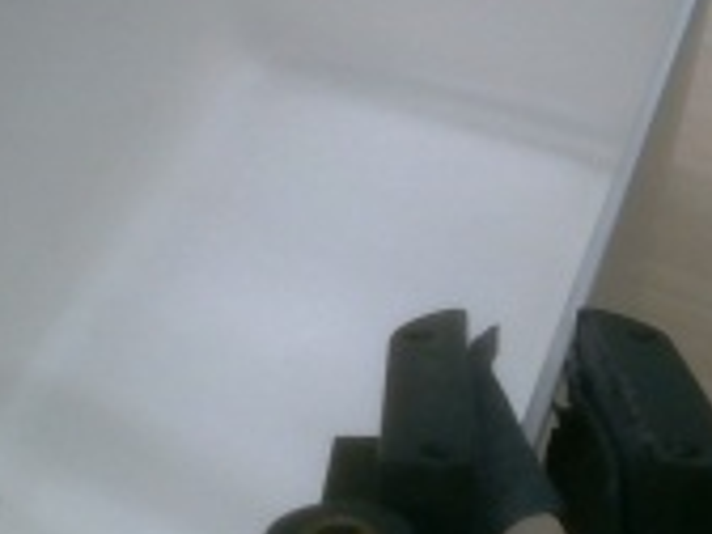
real distance pixel (277, 52) to the bin @ (65, 243): 10.0 centimetres
lens-to-pixel (277, 52) distance: 33.4 centimetres
the bin @ (65, 243) depth from viewpoint: 29.5 centimetres
3D dist pixel (527, 298) to pixel (625, 137): 6.5 centimetres
nearest pick (pixel (625, 137), pixel (387, 472)): pixel (387, 472)
Euclidean pixel (591, 154)–pixel (387, 472): 24.1 centimetres
